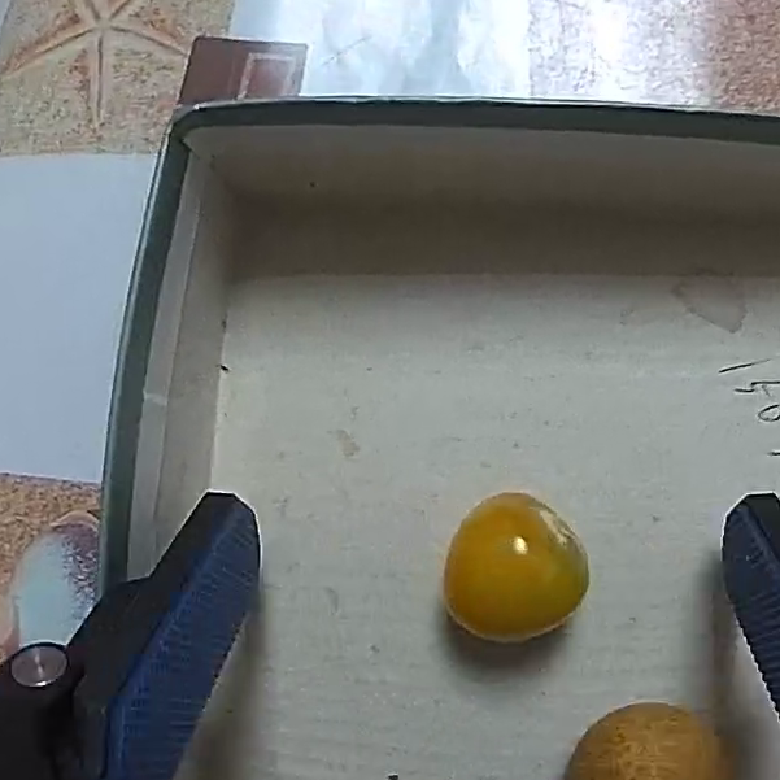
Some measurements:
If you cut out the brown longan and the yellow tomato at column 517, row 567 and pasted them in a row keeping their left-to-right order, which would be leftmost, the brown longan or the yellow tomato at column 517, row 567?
the yellow tomato
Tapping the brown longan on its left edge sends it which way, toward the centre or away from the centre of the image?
away from the centre
